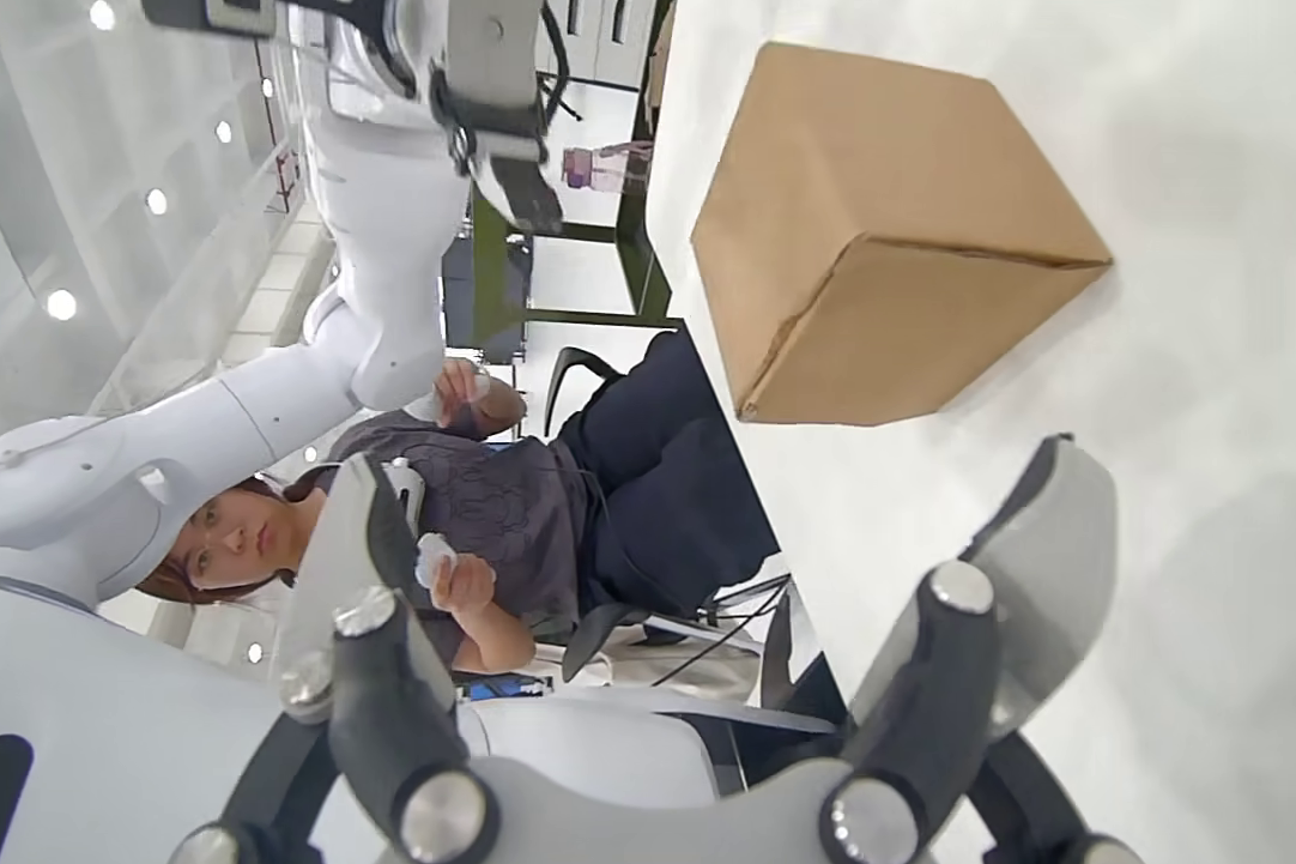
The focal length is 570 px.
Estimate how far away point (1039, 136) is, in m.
0.162
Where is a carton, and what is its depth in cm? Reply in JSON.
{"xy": [880, 237], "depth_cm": 12.7}
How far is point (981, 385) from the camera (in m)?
0.188
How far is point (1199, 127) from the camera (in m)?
0.120
